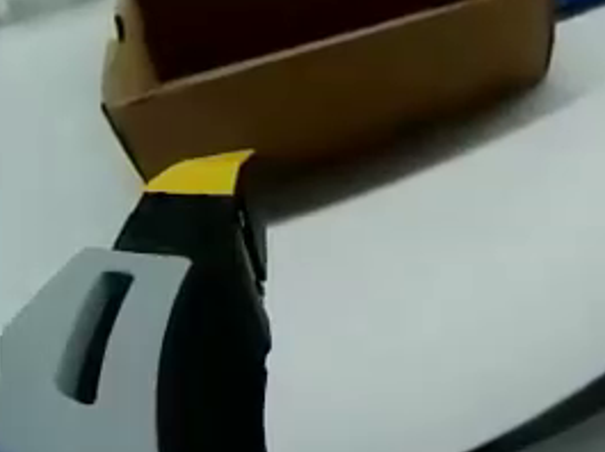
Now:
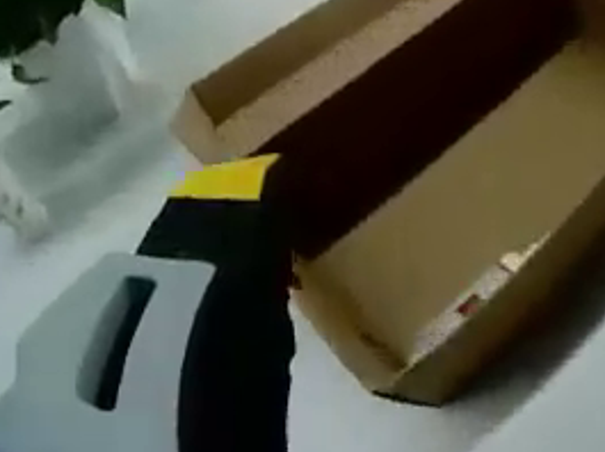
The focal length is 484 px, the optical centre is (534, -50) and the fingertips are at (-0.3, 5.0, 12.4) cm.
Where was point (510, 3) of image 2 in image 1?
out of view
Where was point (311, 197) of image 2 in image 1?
[184, 32]
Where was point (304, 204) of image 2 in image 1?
[177, 31]
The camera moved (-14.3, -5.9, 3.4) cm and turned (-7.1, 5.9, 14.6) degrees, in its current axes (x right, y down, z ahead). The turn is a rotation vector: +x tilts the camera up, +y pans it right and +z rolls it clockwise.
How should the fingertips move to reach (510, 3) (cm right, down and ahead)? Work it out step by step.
Match in image 1: out of view, so can't triangulate
Depth ≈ 35.8 cm
Right of the camera = (x - centre x) · depth / focal length = (510 - 534) · 35.8 / 484 = -1.8 cm
Down from the camera = (y - centre y) · depth / focal length = (3 - (-50)) · 35.8 / 484 = 3.9 cm
From the fingertips = (right, down, depth) - fingertips = (-1.8, 3.9, 35.8) - (-0.3, 5.0, 12.4) = (-1.5, -1.1, 23.4) cm
Is that point where the fingertips would close? no
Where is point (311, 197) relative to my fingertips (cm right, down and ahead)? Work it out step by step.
Match in image 1: (184, 32)
Lens distortion: too large to triangulate
Depth ≈ 25.2 cm
Right of the camera ≈ -14.0 cm
Down from the camera ≈ 15.6 cm
From the fingertips = (right, down, depth) - fingertips = (-14.0, 15.6, 25.2) - (-0.3, 5.0, 12.4) = (-13.7, 10.6, 12.8) cm
Is that point where the fingertips would close? no
